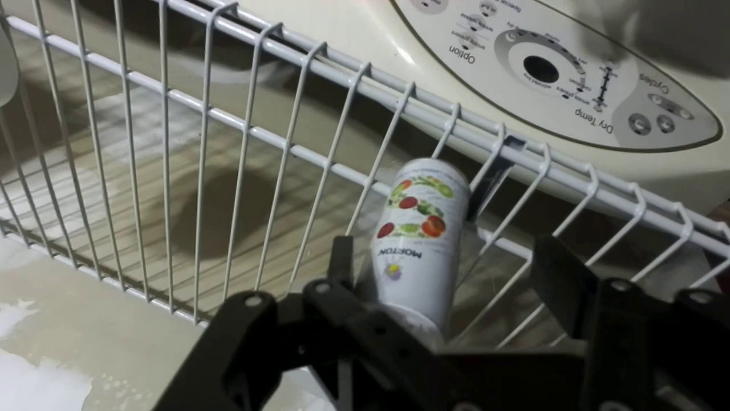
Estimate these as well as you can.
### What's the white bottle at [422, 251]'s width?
My estimate is 3.8 centimeters.

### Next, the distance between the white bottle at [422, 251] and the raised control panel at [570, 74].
About 29.2 centimeters apart.

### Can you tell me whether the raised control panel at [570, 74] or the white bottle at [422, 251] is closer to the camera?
Pretty sure it's the white bottle.

